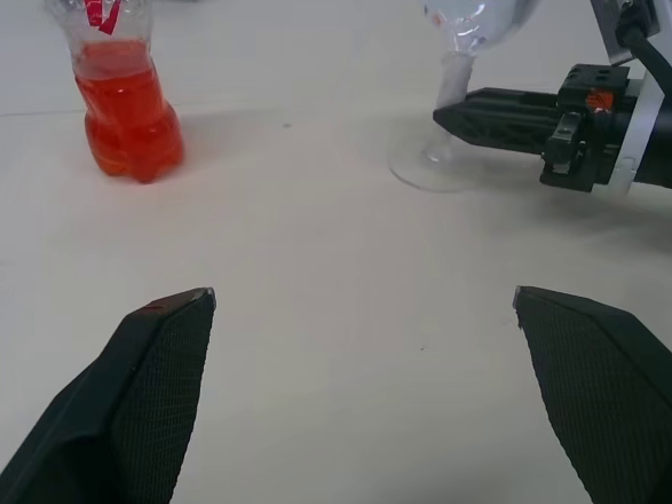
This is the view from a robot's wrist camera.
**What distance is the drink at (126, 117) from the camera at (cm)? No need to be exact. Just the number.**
26

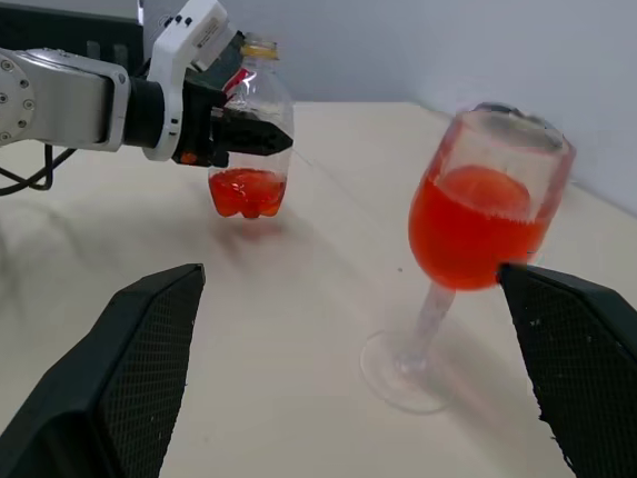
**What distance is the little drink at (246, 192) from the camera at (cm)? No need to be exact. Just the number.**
37

